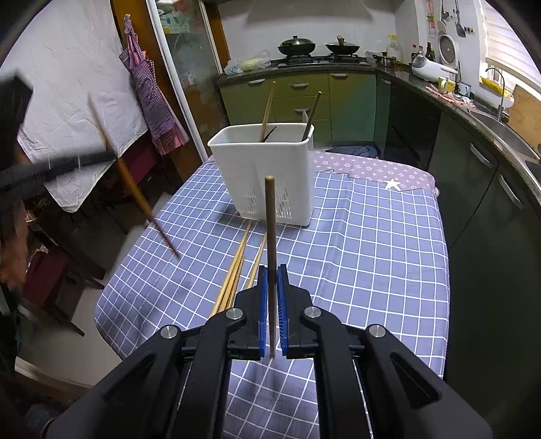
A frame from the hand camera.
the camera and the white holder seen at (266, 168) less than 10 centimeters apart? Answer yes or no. no
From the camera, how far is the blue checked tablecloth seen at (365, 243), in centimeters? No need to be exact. roughly 30 centimeters
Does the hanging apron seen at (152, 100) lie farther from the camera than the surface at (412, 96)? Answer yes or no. yes
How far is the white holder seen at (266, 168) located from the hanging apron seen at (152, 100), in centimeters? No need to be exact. roughly 116 centimeters
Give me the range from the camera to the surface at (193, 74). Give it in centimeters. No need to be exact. roughly 109 centimeters
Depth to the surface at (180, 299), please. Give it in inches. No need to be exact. roughly 12 inches
